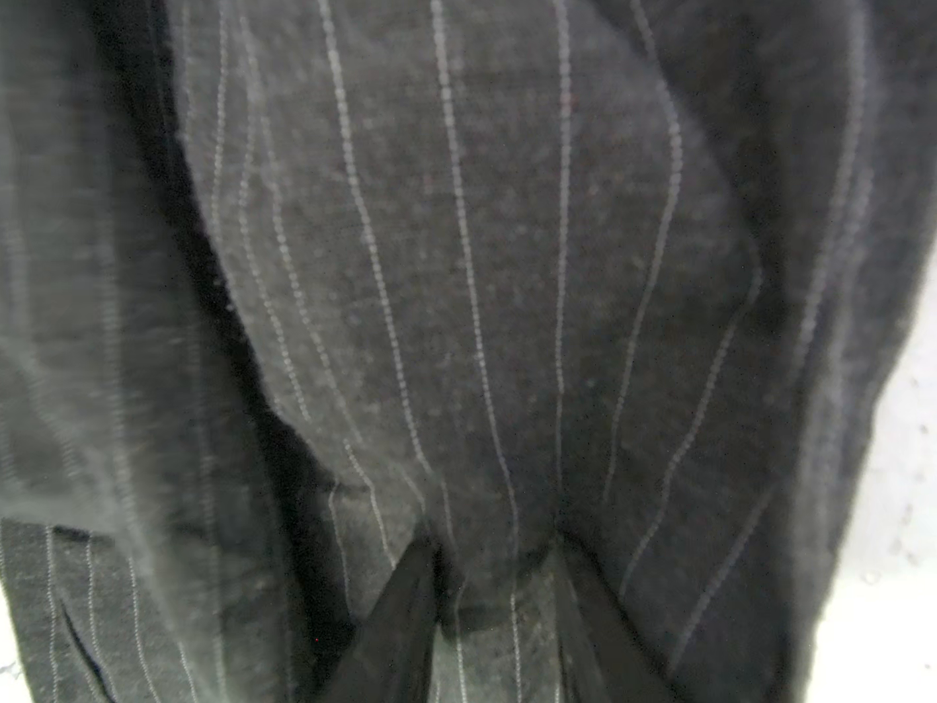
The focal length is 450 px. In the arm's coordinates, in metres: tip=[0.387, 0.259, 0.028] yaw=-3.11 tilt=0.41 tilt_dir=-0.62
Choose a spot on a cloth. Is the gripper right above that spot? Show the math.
Cloth: pixel (391, 231)
Spot straight below the gripper: (484, 561)
Offset right in the picture ≈ -0.010 m
Offset up in the picture ≈ 0.065 m
Picture right, in the arm's axes = (cos(yaw), sin(yaw)) = (cos(-3.11), sin(-3.11)) = (-1.000, -0.032)
Picture up, in the arm's axes = (-sin(yaw), cos(yaw)) = (0.032, -1.000)
Move = offset right × picture right + offset up × picture up = -0.010 × (-1.000, -0.032) + 0.065 × (0.032, -1.000) = (0.012, -0.065) m
New position = tip + move = (0.387, 0.259) + (0.012, -0.065) = (0.399, 0.194) m
Distance to move = √(0.012² + (-0.065)²) = 0.066 m
Lined up (within 0.02 m)? 0.066 ≥ 0.02, so no
